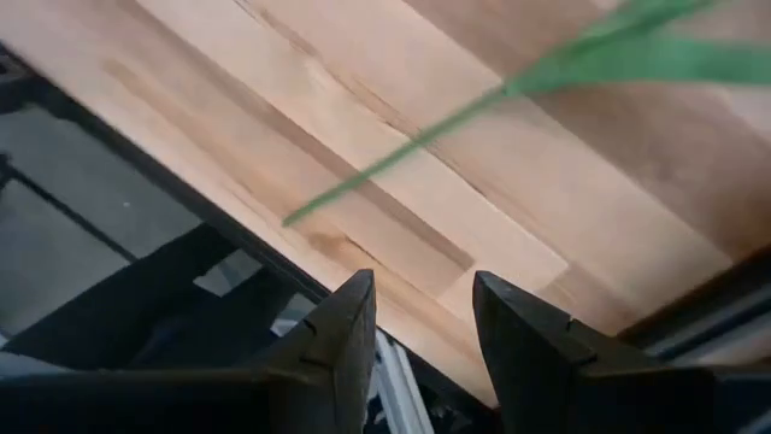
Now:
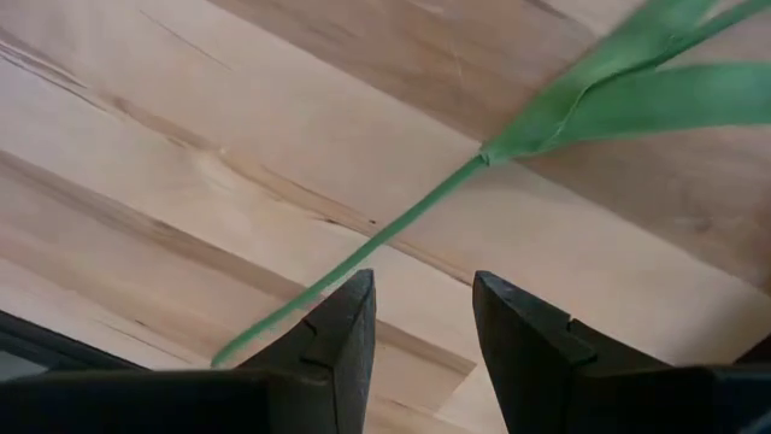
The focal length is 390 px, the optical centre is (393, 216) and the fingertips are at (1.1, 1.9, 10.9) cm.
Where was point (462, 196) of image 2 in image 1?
[487, 119]
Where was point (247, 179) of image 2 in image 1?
[340, 83]
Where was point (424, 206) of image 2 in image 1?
[455, 121]
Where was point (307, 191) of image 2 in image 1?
[378, 98]
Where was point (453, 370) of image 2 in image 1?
[456, 263]
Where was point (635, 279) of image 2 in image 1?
[608, 212]
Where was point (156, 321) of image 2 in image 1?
[255, 186]
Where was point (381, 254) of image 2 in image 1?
[417, 155]
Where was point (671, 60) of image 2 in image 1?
[653, 31]
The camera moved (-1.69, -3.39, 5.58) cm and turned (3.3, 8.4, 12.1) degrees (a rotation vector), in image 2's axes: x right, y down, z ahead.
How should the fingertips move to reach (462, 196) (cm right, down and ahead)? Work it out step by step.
Same point in image 1: (487, 119)
Lens distortion: small
Corrected for the turn = (487, 119) rotated by (-3.3, -8.4, -12.1) degrees = (409, 133)
Parallax in y = 133 - 196 = -63 px
Pixels from centre = 133 - 216 = -83 px
Depth = (focal length · move down - pixels from centre · move ahead) / parallax = (390 · (-3.39) - (-83) · 5.58) / (-63) = (-1322.1 - (-463.14)) / (-63) = -858.96 / (-63) = 13.6 cm
Right of the camera = (x - centre x) · depth / focal length = (462 - 393) · 13.6 / 390 = 2.4 cm
Down from the camera = (y - centre y) · depth / focal length = (196 - 216) · 13.6 / 390 = -0.7 cm
Offset = (right, down, depth) - fingertips = (2.4, -0.7, 13.6) - (1.1, 1.9, 10.9) = (1.3, -2.6, 2.7) cm
Between the fingers? no
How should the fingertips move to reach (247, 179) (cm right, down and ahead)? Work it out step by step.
Same point in image 1: (340, 83)
Lens distortion: small
Corrected for the turn = (340, 83) rotated by (-3.3, -8.4, -12.1) degrees = (257, 123)
Parallax in y = 123 - 179 = -56 px
Pixels from centre = 123 - 216 = -93 px
Depth = (focal length · move down - pixels from centre · move ahead) / parallax = (390 · (-3.39) - (-93) · 5.58) / (-56) = (-1322.1 - (-518.94)) / (-56) = -803.16 / (-56) = 14.3 cm
Right of the camera = (x - centre x) · depth / focal length = (247 - 393) · 14.3 / 390 = -5.4 cm
Down from the camera = (y - centre y) · depth / focal length = (179 - 216) · 14.3 / 390 = -1.4 cm
Offset = (right, down, depth) - fingertips = (-5.4, -1.4, 14.3) - (1.1, 1.9, 10.9) = (-6.5, -3.3, 3.4) cm
Between the fingers? no
